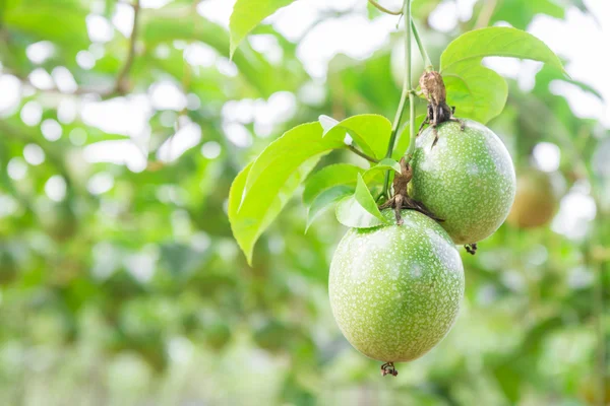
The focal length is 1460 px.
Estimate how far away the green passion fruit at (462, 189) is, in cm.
64.4
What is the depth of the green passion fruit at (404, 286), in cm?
62.6
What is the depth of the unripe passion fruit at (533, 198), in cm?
119.6
